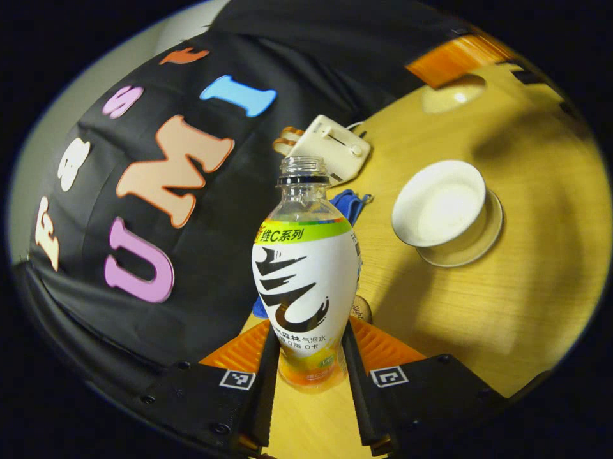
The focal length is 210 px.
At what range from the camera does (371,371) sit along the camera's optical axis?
63mm

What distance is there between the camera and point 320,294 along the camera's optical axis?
0.08m

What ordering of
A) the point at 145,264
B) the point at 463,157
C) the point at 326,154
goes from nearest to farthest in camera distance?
1. the point at 463,157
2. the point at 326,154
3. the point at 145,264

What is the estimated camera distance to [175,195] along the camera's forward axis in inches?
22.78

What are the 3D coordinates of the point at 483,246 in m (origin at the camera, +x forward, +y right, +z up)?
(0.104, 0.126, -0.013)

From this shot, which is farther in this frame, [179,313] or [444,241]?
[179,313]

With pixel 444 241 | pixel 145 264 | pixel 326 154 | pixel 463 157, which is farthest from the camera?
pixel 145 264

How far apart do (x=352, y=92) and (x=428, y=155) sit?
669 mm

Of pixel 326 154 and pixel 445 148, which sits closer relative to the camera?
pixel 445 148

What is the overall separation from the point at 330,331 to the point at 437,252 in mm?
109

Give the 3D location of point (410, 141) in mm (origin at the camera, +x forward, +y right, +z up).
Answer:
(324, 201, 194)

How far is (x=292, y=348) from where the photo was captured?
97mm

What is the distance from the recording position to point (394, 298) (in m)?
0.17

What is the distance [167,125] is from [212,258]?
1.930ft

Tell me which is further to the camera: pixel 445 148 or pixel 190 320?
pixel 190 320

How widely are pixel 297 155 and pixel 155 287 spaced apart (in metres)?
0.67

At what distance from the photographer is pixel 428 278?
146mm

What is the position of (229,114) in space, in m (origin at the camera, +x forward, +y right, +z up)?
(0.581, -0.274, 0.465)

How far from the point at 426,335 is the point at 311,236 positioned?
0.13 metres

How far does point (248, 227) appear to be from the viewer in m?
0.67

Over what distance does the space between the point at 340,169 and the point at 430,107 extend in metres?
0.30

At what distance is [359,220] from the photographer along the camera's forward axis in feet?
1.04

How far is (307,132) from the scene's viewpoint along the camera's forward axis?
403mm
